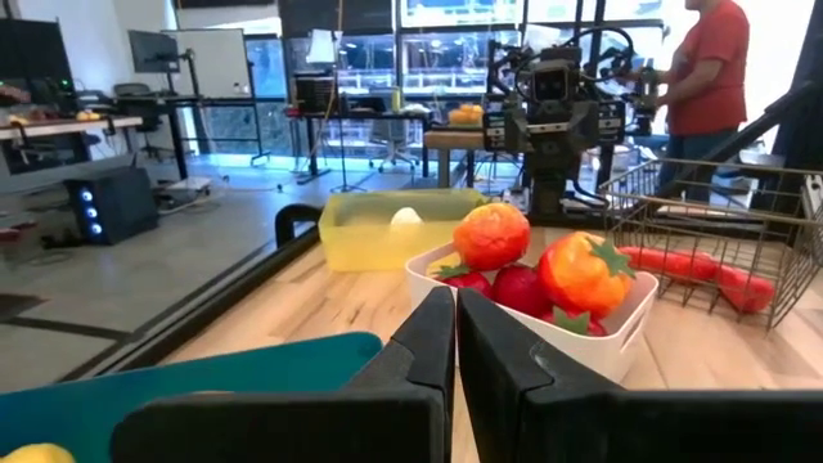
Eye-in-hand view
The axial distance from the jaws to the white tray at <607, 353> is 142 millimeters.
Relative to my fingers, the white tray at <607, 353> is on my right.
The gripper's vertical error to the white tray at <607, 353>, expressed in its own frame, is 116 millimeters down.
